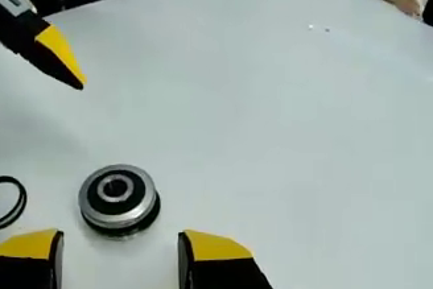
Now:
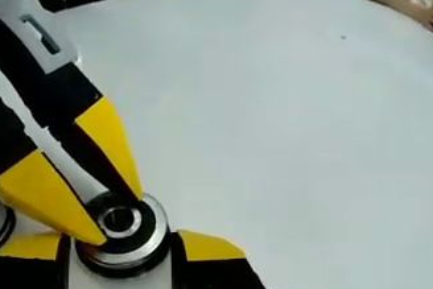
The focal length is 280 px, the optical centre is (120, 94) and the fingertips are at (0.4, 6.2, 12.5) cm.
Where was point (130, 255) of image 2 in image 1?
[124, 215]
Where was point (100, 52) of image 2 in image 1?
[98, 49]
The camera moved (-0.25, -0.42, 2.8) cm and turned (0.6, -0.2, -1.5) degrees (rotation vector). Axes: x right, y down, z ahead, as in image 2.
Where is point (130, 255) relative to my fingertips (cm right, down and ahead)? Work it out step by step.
Match in image 1: (124, 215)
Lens distortion: too large to triangulate
Estimated depth: about 9.9 cm
Right of the camera: about 0.4 cm
Down from the camera: about 6.5 cm
Offset = (right, down, depth) - fingertips = (0.4, 6.5, 9.9) - (0.4, 6.2, 12.5) = (0.0, 0.3, -2.6) cm
If I closed now, would that point be between the fingertips? maybe
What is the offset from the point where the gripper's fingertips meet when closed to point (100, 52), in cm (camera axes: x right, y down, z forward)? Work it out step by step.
Match in image 1: (98, 49)
Lens distortion: small
Without the rotation = (98, 49) rotated by (-0.6, 0.2, 1.5) degrees = (100, 51)
Parallax in y = 51 - 52 = -1 px, too small to triangulate
Estimated depth: about 34.1 cm
Right of the camera = (x - centre x) * depth / focal length = (100 - 120) * 34.1 / 280 = -2.4 cm
Down from the camera = (y - centre y) * depth / focal length = (52 - 94) * 34.1 / 280 = -5.1 cm
Offset = (right, down, depth) - fingertips = (-2.4, -5.1, 34.1) - (0.4, 6.2, 12.5) = (-2.8, -11.3, 21.6) cm
If I closed now, would that point be between the fingertips? no
